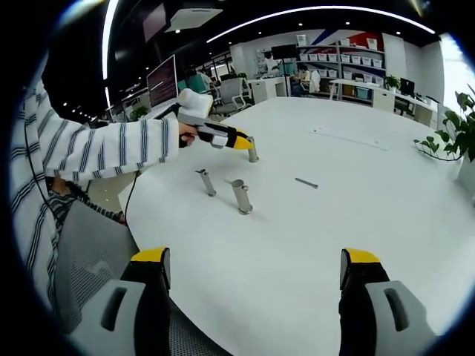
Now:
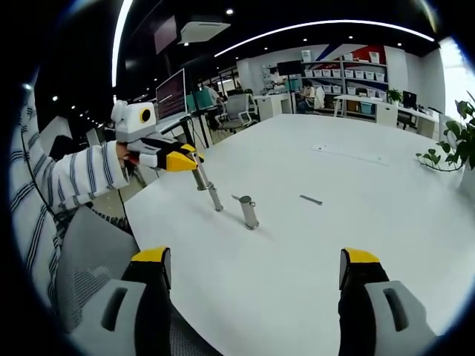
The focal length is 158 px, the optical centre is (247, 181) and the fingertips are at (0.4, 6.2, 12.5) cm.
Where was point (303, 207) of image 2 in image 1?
[298, 191]
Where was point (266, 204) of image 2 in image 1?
[260, 187]
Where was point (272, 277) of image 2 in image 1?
[267, 265]
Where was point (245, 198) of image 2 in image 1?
[237, 182]
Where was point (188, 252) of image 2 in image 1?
[183, 240]
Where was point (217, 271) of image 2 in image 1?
[212, 258]
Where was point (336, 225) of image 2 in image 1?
[332, 210]
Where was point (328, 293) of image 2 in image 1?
[325, 282]
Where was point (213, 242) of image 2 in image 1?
[207, 228]
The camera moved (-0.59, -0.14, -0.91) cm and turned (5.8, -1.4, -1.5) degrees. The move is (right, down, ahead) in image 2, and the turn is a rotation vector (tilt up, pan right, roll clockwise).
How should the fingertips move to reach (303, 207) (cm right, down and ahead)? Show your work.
Same point in image 1: (298, 191)
Lens distortion: small
Corrected for the turn = (298, 191) rotated by (-5.8, 1.4, 1.5) degrees = (302, 209)
Parallax in y = 209 - 207 = 2 px, too small to triangulate
Estimated depth ≈ 29.6 cm
Right of the camera ≈ 11.1 cm
Down from the camera ≈ 5.2 cm
Offset = (right, down, depth) - fingertips = (11.1, 5.2, 29.6) - (0.4, 6.2, 12.5) = (10.7, -1.0, 17.1) cm
Would the fingertips close on that exact spot? no
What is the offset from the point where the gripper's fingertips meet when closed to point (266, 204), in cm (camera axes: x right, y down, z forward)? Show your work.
Same point in image 1: (260, 187)
Lens distortion: small
Corrected for the turn = (260, 187) rotated by (-5.8, 1.4, 1.5) degrees = (264, 204)
Parallax in x = 264 - 266 = -2 px, too small to triangulate
Estimated depth ≈ 32.8 cm
Right of the camera = (x - centre x) * depth / focal length = (266 - 247) * 32.8 / 158 = 3.9 cm
Down from the camera = (y - centre y) * depth / focal length = (204 - 181) * 32.8 / 158 = 4.8 cm
Offset = (right, down, depth) - fingertips = (3.9, 4.8, 32.8) - (0.4, 6.2, 12.5) = (3.5, -1.4, 20.3) cm
Would the fingertips close on that exact spot? no
